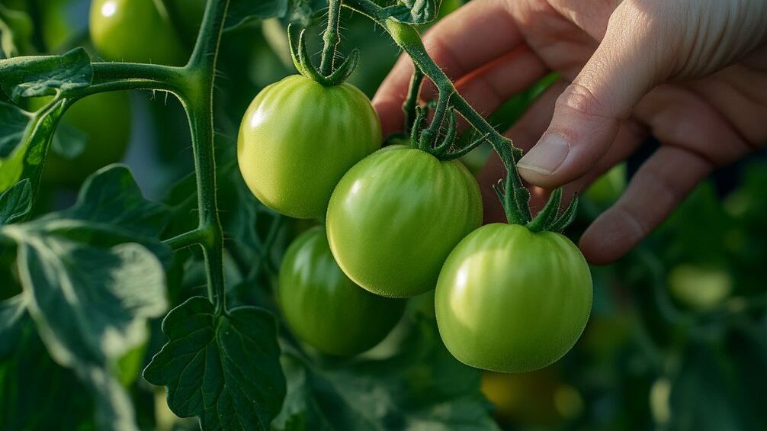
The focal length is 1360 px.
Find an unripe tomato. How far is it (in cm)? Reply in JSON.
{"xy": [512, 298], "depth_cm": 44.5}
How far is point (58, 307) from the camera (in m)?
0.413
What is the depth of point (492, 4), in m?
0.638
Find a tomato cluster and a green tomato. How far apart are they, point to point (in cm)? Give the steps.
Tomato cluster: at (402, 237), depth ≈ 46.2 cm
Green tomato: at (401, 219), depth ≈ 46.1 cm
Difference in the image plane ≈ 0.6 cm
Depth difference = 46.2 - 46.1 = 0.1 cm
Total distance = √(difference in the image plane² + depth difference²) = √(0.6² + 0.1²) = 0.6 cm
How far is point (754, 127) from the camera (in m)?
0.669
